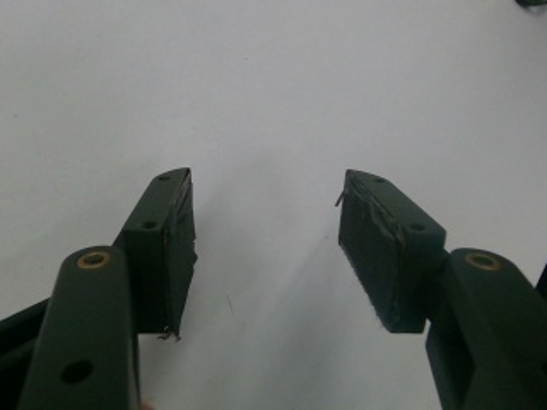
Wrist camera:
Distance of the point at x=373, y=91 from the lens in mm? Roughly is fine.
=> ~164 millimeters
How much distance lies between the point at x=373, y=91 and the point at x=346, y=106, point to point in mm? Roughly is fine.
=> ~16 millimeters
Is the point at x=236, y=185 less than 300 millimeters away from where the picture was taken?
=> Yes
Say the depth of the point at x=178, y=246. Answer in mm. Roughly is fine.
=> ~87 millimeters
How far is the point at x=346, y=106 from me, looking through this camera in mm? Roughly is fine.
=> ~158 millimeters
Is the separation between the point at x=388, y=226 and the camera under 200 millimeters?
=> Yes
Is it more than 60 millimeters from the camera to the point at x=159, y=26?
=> Yes
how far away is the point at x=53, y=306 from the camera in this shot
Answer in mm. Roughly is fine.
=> ~59 millimeters
